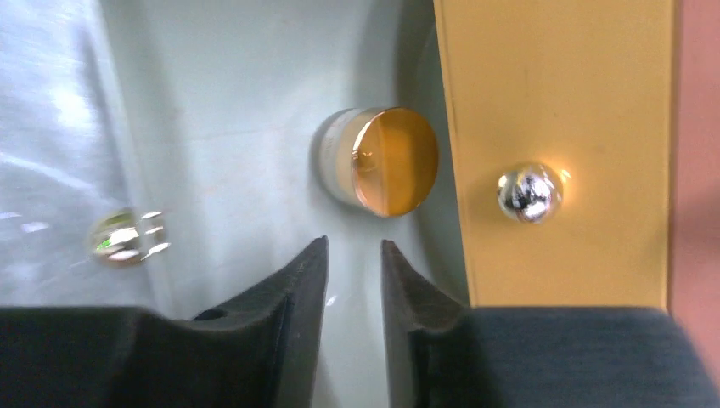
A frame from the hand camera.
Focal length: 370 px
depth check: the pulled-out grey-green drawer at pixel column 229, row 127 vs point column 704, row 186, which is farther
The pulled-out grey-green drawer at pixel column 229, row 127
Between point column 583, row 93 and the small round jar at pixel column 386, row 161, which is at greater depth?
The small round jar at pixel column 386, row 161
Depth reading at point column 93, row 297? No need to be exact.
~0.17m
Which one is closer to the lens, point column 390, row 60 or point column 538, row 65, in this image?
Point column 538, row 65
